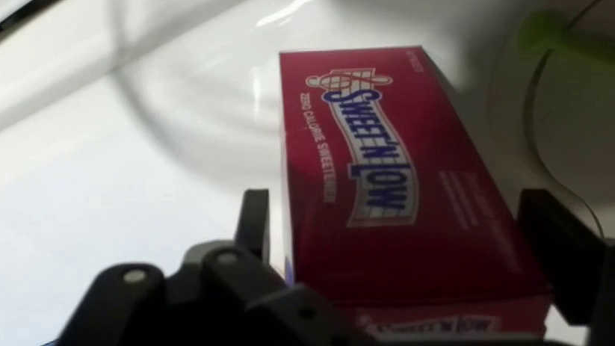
Question: Can you tell me whether the surface at (319, 201) or the surface at (69, 207) is closer to the camera?
Answer: The surface at (319, 201).

Question: Tell me by how much the surface at (592, 34) is farther from the camera than the surface at (291, 315).
Answer: 6.2 in.

Question: Distance of the surface at (319, 201) relative to the surface at (591, 341)?
Answer: 3.4 in.

